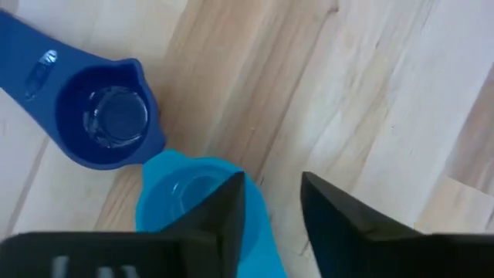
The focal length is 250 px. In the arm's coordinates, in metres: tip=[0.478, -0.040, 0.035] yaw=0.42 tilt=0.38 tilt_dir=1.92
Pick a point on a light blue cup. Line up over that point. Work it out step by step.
Light blue cup: pixel (168, 168)
Spot straight below the gripper: (268, 175)
Offset right in the image ≈ -0.046 m
Offset up in the image ≈ 0.006 m
Image right, in the arm's axes = (cos(yaw), sin(yaw)) = (cos(0.42), sin(0.42)) = (0.913, 0.408)
Image up, in the arm's axes = (-sin(yaw), cos(yaw)) = (-0.408, 0.913)
Move = offset right * image right + offset up * image up = -0.046 * (0.913, 0.408) + 0.006 * (-0.408, 0.913) = (-0.044, -0.013) m
New position = tip + move = (0.478, -0.040) + (-0.044, -0.013) = (0.434, -0.053) m
Distance to move = sqrt((-0.044)^2 + (-0.013)^2) = 0.046 m
Lined up before moving (within 0.02 m)? 0.046 >= 0.02, so no
